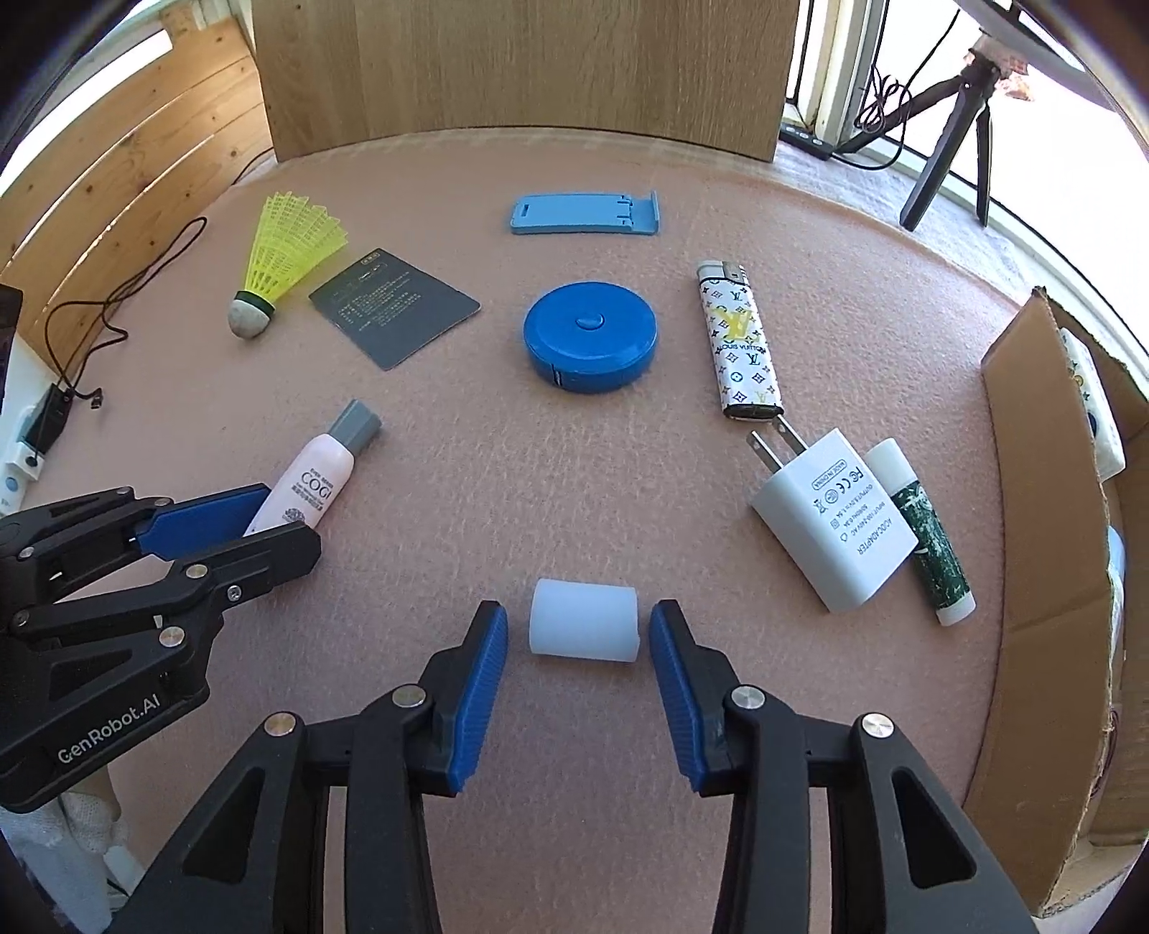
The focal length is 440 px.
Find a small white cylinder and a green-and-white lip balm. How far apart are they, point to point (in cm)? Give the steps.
Small white cylinder: at (584, 619), depth ≈ 11.6 cm
Green-and-white lip balm: at (926, 532), depth ≈ 11.7 cm
Offset across the image ≈ 12.0 cm
Depth offset = 11.7 - 11.6 = 0.1 cm
Total distance = sqrt(offset across the image^2 + depth offset^2) = sqrt(12.0^2 + 0.1^2) = 12.0 cm
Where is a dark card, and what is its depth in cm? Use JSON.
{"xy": [393, 308], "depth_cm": 18.3}
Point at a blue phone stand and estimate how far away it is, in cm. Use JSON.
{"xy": [584, 213], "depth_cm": 19.9}
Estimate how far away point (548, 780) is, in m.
0.11
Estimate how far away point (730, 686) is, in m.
0.08
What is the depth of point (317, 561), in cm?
13.8
